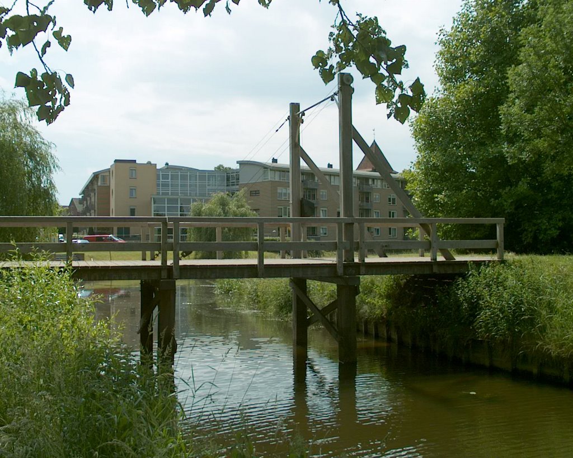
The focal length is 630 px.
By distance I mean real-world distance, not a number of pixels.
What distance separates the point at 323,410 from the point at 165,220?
397 centimetres

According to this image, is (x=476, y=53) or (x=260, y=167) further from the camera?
(x=260, y=167)

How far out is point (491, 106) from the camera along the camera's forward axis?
2322 cm

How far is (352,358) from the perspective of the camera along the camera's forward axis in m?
12.1

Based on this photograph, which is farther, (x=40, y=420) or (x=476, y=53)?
(x=476, y=53)

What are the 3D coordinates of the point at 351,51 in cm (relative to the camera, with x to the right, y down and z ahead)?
(46, -127, 448)

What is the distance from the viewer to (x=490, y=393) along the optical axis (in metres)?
10.4

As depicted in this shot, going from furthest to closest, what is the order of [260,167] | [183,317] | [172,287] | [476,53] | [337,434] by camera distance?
[260,167], [476,53], [183,317], [172,287], [337,434]

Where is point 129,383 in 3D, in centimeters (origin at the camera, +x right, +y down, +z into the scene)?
(-132, 130, 527)

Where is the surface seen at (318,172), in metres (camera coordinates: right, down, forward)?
(0.73, -1.29, 14.34)

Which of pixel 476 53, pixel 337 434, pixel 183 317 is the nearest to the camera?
pixel 337 434

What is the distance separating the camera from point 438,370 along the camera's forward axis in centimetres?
1223

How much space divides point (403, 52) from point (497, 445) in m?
5.71

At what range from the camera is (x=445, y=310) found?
43.7 ft

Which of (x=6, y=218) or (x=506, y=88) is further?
(x=506, y=88)

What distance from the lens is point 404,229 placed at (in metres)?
73.2

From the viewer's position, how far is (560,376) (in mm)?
10562

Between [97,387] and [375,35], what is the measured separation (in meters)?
3.28

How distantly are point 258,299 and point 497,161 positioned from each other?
9.86 meters

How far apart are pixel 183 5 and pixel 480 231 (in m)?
20.1

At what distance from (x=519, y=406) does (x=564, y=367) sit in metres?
1.51

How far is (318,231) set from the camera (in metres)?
71.7

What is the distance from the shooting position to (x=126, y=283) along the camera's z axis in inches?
1387
